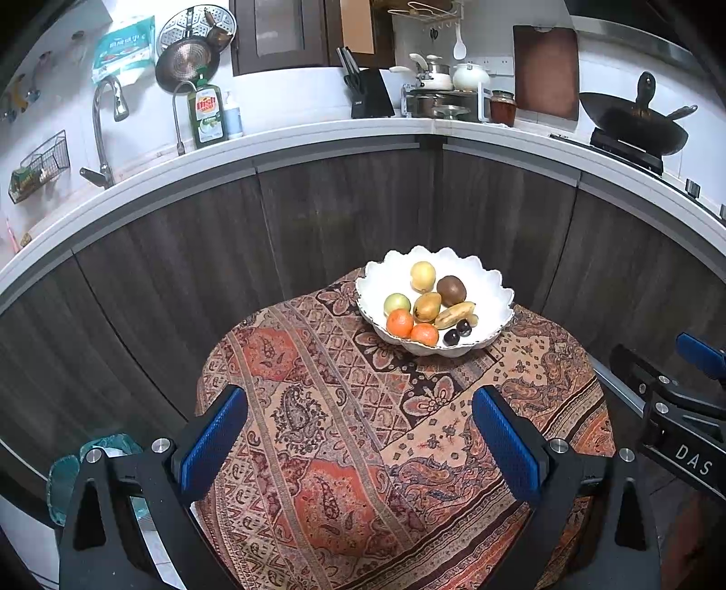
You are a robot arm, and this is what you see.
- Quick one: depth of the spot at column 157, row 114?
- 574 mm
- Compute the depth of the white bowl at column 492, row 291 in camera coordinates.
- 494 mm
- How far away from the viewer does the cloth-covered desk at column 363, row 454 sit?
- 320 mm
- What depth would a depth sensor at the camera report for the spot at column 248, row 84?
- 697 mm
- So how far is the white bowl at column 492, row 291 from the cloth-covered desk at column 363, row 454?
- 375 mm
